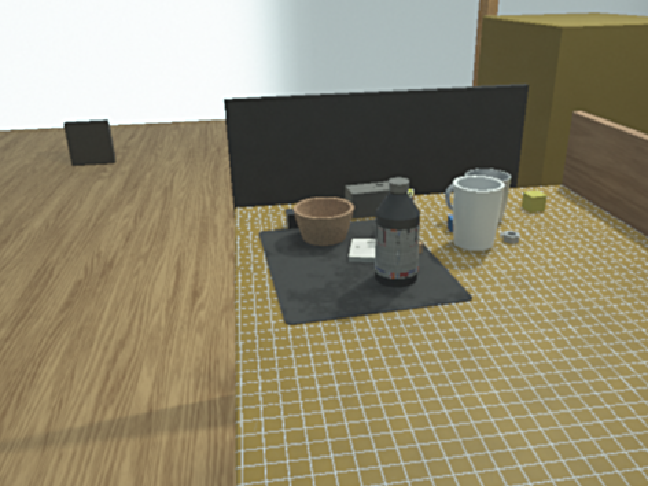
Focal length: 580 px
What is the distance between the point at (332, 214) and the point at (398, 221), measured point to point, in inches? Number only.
10.6

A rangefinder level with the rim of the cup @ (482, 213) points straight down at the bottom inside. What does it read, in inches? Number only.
4.0

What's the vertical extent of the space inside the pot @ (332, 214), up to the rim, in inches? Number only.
1.9

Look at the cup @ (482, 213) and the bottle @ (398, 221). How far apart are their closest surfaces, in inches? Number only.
5.0

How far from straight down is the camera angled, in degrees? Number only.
66

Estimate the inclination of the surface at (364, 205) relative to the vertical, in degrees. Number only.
0

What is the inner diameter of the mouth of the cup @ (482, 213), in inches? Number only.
3.0

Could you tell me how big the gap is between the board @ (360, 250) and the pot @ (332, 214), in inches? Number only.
0.7

